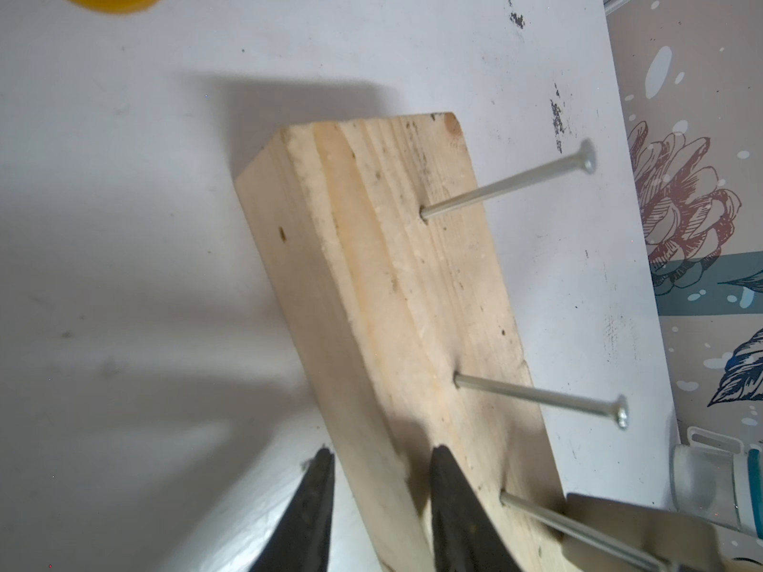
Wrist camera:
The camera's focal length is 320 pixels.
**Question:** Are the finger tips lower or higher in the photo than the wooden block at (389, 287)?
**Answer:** lower

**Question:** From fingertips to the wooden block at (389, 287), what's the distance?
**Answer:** 49 mm

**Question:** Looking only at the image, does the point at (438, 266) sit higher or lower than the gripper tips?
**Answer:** higher

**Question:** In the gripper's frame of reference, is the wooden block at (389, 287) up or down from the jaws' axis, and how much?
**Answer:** up by 44 mm

